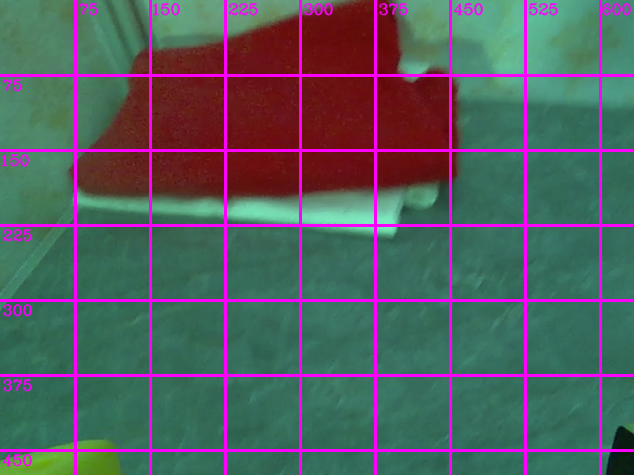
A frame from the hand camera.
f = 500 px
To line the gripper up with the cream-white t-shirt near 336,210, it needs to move 0.7 in to the left.
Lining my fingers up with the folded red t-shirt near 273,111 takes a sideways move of 2.8 in to the left.
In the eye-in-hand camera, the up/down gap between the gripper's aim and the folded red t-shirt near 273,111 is 0.6 in up.
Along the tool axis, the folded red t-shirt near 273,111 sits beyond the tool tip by 12.9 in.
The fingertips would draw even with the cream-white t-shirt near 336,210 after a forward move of 10.1 in.
